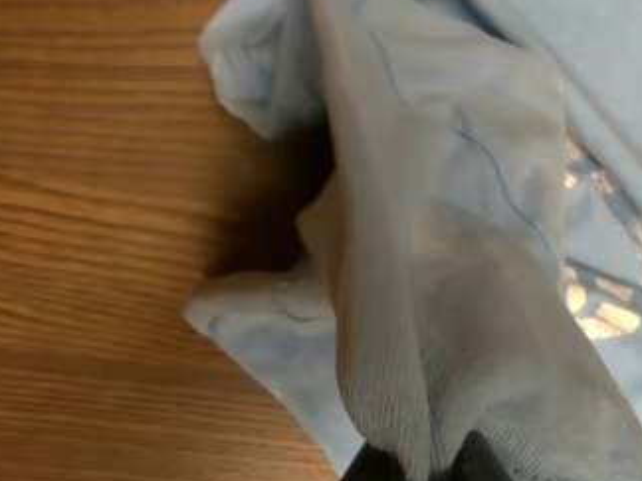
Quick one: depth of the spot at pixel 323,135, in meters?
0.287 m.
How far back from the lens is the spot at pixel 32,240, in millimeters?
290 mm.
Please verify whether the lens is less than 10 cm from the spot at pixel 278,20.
No.
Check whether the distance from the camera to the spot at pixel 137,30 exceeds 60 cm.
No.
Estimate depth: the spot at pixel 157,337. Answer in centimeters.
29.5 cm.
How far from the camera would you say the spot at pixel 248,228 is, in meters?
0.290 m.
